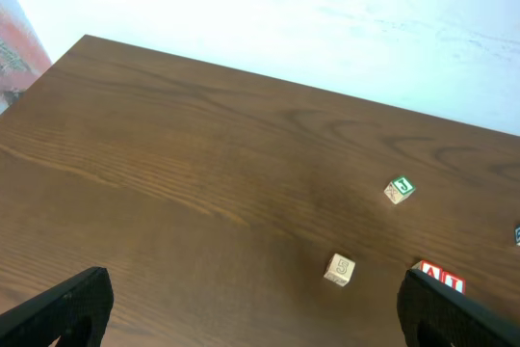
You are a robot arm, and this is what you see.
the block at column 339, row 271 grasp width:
33mm
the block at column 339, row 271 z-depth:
424mm
